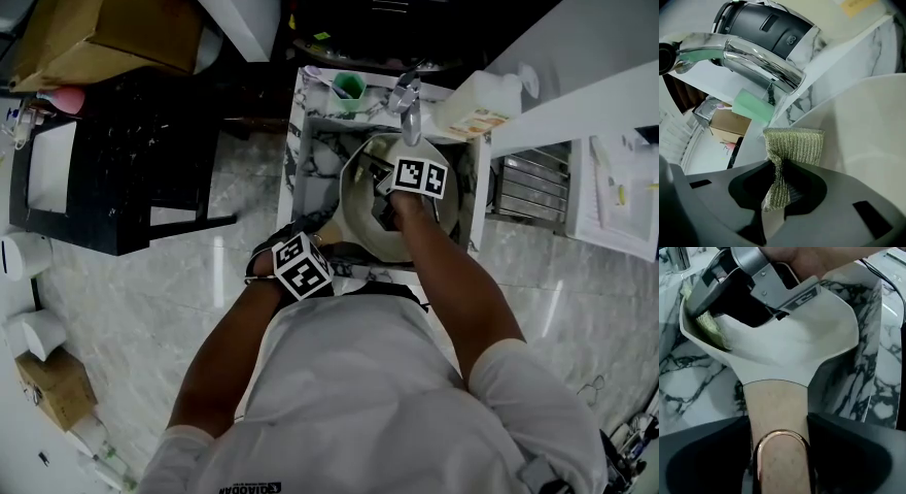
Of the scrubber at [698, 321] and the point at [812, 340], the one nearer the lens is the scrubber at [698, 321].
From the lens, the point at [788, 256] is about 13 cm away.
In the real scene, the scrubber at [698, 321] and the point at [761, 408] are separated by 17 cm, point to point.
